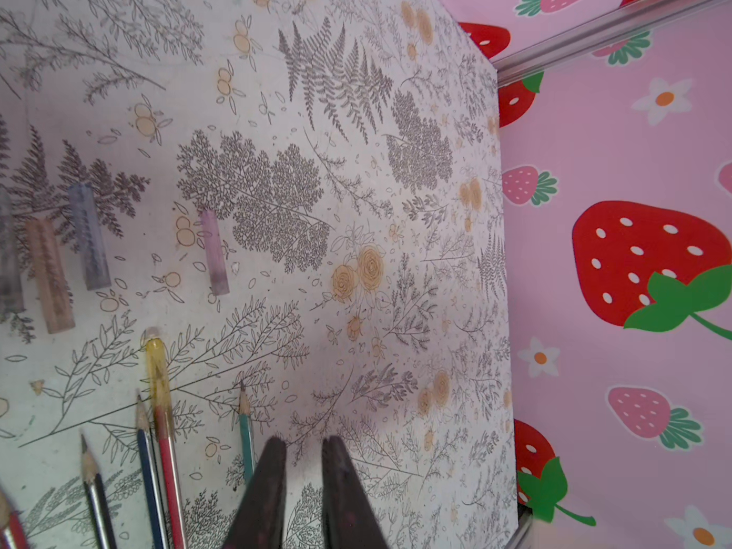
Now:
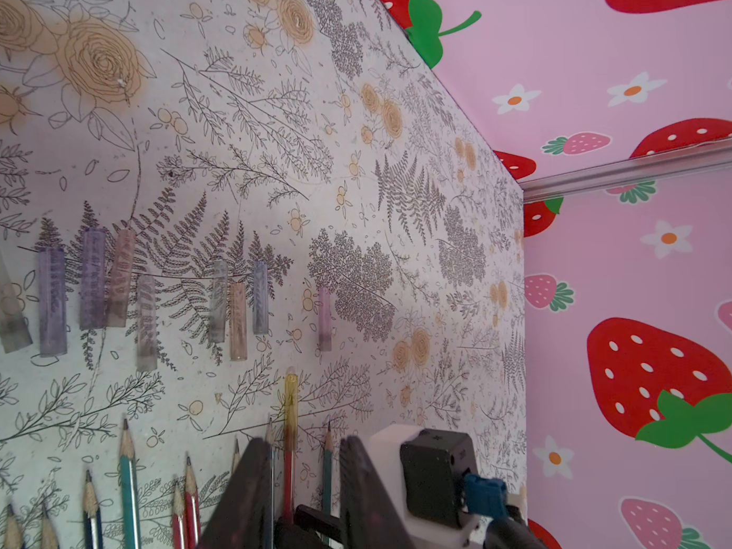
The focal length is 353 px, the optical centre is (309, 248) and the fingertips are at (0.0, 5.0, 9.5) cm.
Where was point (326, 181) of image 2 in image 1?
[194, 61]
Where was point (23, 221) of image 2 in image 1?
out of view
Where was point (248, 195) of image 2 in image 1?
[42, 86]
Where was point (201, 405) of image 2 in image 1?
[5, 403]
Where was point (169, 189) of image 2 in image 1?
out of view
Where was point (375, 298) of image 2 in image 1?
[297, 218]
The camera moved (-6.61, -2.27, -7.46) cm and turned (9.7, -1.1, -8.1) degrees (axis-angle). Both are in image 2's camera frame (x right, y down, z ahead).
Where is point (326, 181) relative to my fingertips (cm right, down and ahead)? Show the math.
Same point in image 1: (194, 61)
Lens distortion: small
Without the rotation = (194, 61) rotated by (-9.7, 1.1, 8.1) degrees = (231, 120)
Disparity in x = 231 - 326 = -95 px
Pixels from centre = 231 - 309 = -78 px
Depth = (focal length × move right - pixels from centre × move ahead) / disparity = (353 × (-6.61) - (-78) × (-7.46)) / (-95) = (-2333.33 - 581.88) / (-95) = -2915.21 / (-95) = 30.7 cm
Right of the camera ≈ 1.5 cm
Down from the camera ≈ -5.4 cm
From the fingertips = (right, down, depth) - fingertips = (1.5, -5.4, 30.7) - (0.0, 5.0, 9.5) = (1.5, -10.4, 21.2) cm
Would the fingertips close on that exact spot? no
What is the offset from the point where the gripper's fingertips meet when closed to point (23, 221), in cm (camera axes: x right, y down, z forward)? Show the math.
Same point in image 1: out of view, so can't triangulate
Depth ≈ 16.1 cm
Right of the camera = (x - centre x) × depth / focal length = (23 - 309) × 16.1 / 353 = -13.0 cm
Down from the camera = (y - centre y) × depth / focal length = (221 - 248) × 16.1 / 353 = -1.2 cm
From the fingertips = (right, down, depth) - fingertips = (-13.0, -1.2, 16.1) - (0.0, 5.0, 9.5) = (-13.0, -6.2, 6.6) cm
Would the fingertips close on that exact spot? no
